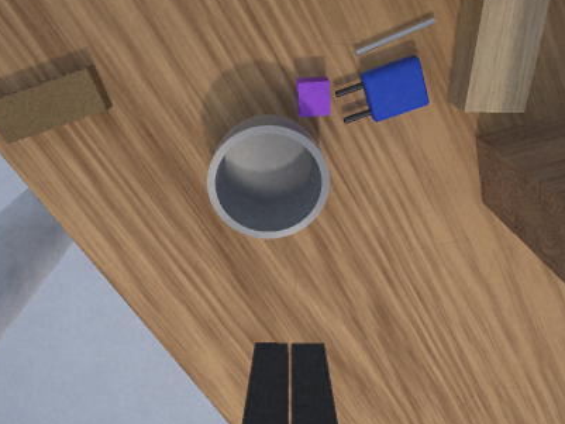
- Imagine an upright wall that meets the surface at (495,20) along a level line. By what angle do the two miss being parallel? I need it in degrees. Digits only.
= 90
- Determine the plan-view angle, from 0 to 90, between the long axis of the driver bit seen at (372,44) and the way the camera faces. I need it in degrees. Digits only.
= 72
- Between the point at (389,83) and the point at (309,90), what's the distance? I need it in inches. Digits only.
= 2.0
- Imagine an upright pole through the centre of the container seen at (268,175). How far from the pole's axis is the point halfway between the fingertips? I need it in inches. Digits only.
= 0.5
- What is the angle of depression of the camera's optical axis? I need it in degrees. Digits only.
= 64
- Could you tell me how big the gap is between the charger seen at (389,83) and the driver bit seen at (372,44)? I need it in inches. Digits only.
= 0.4
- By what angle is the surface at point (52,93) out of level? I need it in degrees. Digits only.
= 0
